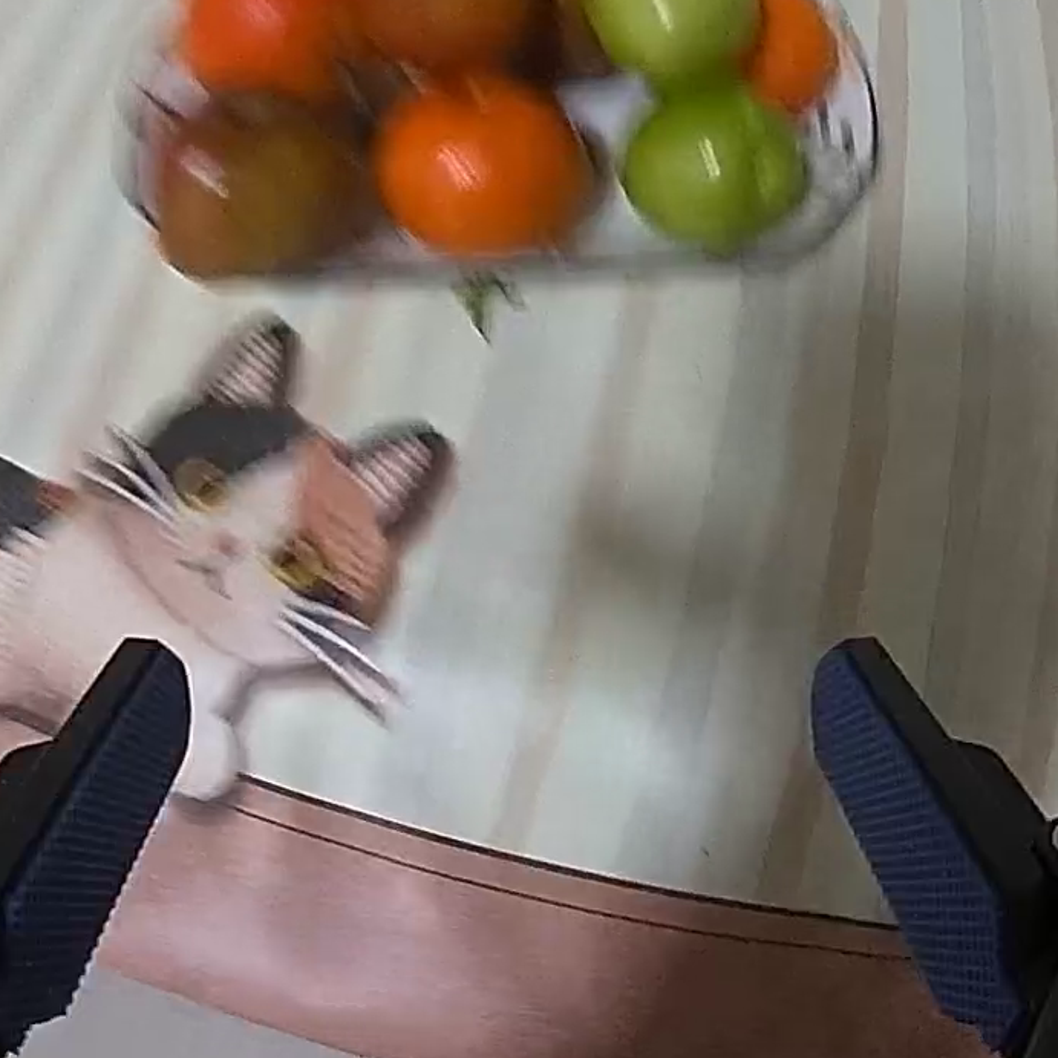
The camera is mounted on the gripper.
> In terms of the image's left and right, which way does the green fruit seen at x=714, y=164 go to reach the small orange seen at x=484, y=164?
left
> Is the small orange seen at x=484, y=164 narrow enough to grasp if the fingers open to 100 millimetres? True or false?
true
